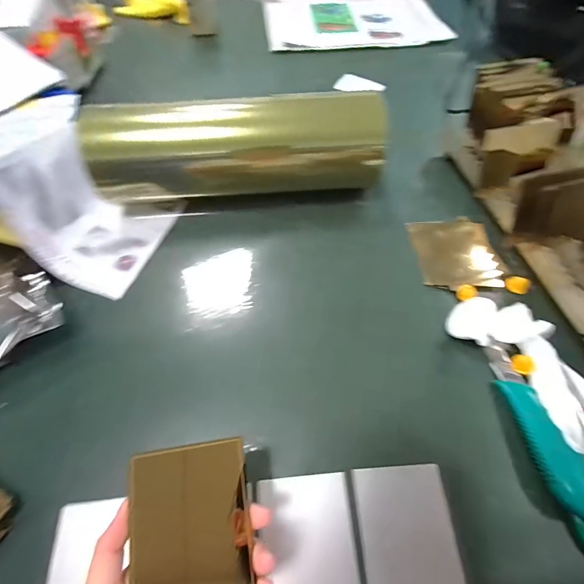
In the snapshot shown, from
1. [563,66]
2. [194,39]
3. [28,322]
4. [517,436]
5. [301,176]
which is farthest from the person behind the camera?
[194,39]

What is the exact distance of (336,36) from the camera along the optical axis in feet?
2.285

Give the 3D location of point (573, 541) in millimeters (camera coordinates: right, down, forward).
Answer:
(240, 213, 272)

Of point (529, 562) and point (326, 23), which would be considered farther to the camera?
point (326, 23)

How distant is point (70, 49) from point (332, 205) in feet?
1.699

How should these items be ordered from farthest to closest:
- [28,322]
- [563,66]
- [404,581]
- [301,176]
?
1. [563,66]
2. [301,176]
3. [28,322]
4. [404,581]

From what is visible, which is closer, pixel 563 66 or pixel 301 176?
pixel 301 176

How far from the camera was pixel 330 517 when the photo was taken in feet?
1.110

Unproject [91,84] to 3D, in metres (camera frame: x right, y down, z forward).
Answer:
(-0.373, -0.386, 0.607)

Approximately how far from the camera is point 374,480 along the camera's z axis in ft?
0.978

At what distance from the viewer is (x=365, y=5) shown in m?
0.763

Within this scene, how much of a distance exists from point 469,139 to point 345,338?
0.349 metres

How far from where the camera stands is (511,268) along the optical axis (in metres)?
0.405

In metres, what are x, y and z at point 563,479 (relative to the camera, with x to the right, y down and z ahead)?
(0.245, 0.169, 0.287)

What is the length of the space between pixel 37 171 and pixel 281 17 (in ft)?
2.090

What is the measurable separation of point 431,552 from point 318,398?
0.226 meters

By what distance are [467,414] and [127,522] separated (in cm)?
31.5

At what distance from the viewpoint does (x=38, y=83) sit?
497 mm

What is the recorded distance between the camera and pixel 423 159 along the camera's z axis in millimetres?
512

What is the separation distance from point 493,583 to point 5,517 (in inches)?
16.58

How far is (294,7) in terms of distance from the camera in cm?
75.2

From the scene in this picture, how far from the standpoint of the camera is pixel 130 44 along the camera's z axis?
63.8cm

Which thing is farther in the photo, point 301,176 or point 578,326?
point 301,176
